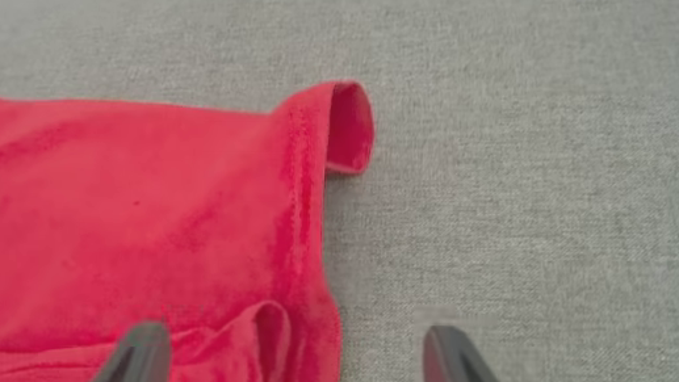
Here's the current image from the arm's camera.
Input: Depth of pixel (243, 22) from the viewer? Use m.
Output: 0.304 m
Input: Which of pixel (95, 42) and pixel (103, 206) is at the greater distance from the camera?
Output: pixel (95, 42)
Input: Work out how far pixel (107, 62) is from pixel (95, 42). Use m.
Output: 0.023 m
Input: Estimate the camera's range to pixel (285, 106). Use m.
Output: 0.206 m
